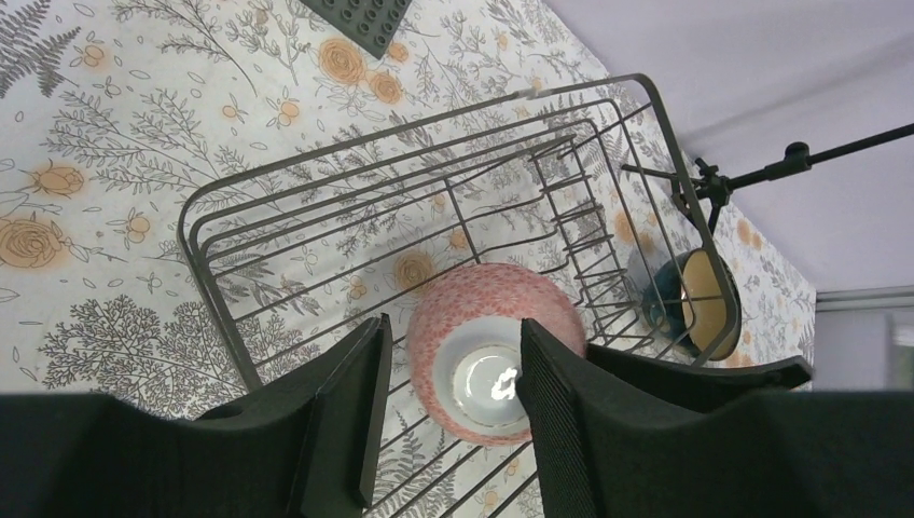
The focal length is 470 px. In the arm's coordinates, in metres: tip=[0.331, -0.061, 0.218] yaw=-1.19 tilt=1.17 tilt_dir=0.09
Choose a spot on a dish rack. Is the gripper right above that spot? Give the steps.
Dish rack: at (321, 236)
Where the gripper would land: (286, 343)
Gap right in the picture: about 0.019 m
Gap up in the picture: about 0.079 m
Picture right, in the arm's axes = (cos(yaw), sin(yaw)) = (cos(-1.19), sin(-1.19)) = (0.372, -0.928)
Picture up, in the arm's axes = (-sin(yaw), cos(yaw)) = (0.928, 0.372)
Move = gap right * picture right + gap up * picture up = 0.019 * (0.372, -0.928) + 0.079 * (0.928, 0.372) = (0.080, 0.012) m
New position = tip + move = (0.331, -0.061) + (0.080, 0.012) = (0.411, -0.049) m
Distance to move = sqrt(0.080^2 + 0.012^2) = 0.081 m
Lined up (within 0.02 m)? 0.081 >= 0.02, so no
